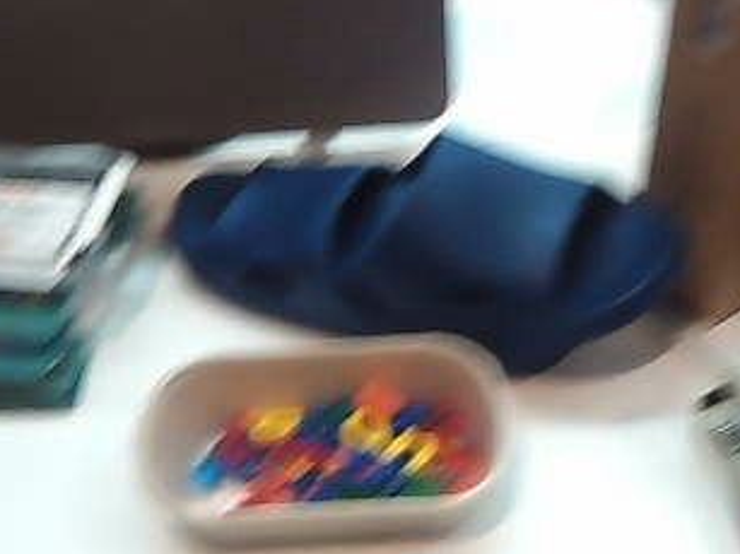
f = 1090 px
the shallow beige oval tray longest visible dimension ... 0.19 metres
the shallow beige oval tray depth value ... 0.60 metres
